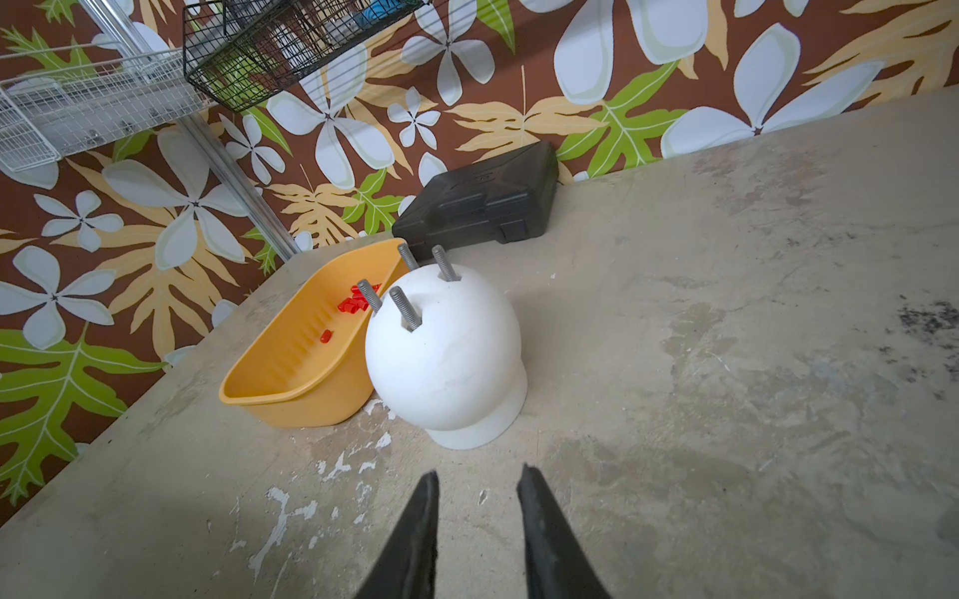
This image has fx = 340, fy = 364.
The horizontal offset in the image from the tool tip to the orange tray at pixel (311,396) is 0.148 m left.
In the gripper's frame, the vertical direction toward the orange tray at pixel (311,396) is down.
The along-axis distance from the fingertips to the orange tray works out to 0.164 m.
